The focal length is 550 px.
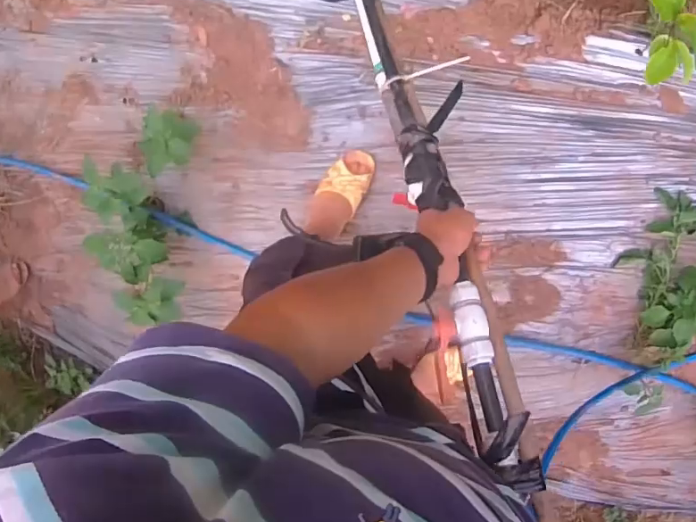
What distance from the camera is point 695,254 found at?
3.565 feet

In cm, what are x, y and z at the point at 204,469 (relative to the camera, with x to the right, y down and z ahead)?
(-5.6, 8.4, 20.2)

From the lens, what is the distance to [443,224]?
0.62 metres

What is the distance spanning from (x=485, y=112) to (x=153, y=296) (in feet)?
2.75

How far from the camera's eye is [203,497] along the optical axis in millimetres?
190

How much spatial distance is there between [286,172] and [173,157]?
0.26m

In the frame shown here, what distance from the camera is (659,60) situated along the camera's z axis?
333mm

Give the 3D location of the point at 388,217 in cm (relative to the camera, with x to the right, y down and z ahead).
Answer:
(8.9, -9.4, 120.6)

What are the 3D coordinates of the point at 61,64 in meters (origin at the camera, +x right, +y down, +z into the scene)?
(-0.796, -0.508, 1.293)

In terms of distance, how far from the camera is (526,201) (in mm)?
1183

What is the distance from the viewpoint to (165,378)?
29.4 centimetres

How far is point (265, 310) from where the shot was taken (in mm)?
409

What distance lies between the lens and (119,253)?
45.70 inches

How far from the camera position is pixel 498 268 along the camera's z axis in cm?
122.7
